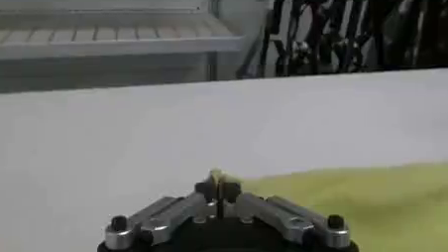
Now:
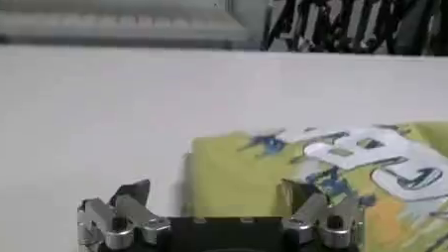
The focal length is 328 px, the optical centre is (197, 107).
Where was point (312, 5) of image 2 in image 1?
[304, 5]
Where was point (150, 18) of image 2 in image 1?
[132, 29]
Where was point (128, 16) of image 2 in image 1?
[106, 28]
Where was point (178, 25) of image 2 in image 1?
[163, 36]
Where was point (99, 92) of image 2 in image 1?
[106, 174]
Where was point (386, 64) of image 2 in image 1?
[420, 86]
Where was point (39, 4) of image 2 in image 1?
out of view
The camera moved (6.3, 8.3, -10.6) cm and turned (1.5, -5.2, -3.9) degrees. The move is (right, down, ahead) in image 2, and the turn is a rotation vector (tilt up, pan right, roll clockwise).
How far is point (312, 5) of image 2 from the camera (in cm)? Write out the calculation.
Same point in image 1: (304, 5)
Lens distortion: small
Corrected for the turn = (304, 5) rotated by (-1.5, 5.2, 3.9) degrees = (344, 20)
Shift in x = 344 − 312 = 32 px
Pixels from centre = 344 − 197 = 147 px
Depth = (focal length × move right − pixels from centre × move ahead) ÷ shift = (328 × 6.3 − 147 × (-10.6)) ÷ 32 = (2066.4 − (-1558.2)) ÷ 32 = 3624.6 ÷ 32 = 113.3 cm
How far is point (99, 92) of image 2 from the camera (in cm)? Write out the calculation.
Same point in image 1: (106, 174)
Lens distortion: small
Corrected for the turn = (106, 174) rotated by (-1.5, 5.2, 3.9) degrees = (132, 176)
Shift in y = 176 − 92 = 84 px
Pixels from centre = 176 − 107 = 69 px
Depth = (focal length × move down − pixels from centre × move ahead) ÷ shift = (328 × 8.3 − 69 × (-10.6)) ÷ 84 = (2722.4 − (-731.4)) ÷ 84 = 3453.8 ÷ 84 = 41.1 cm
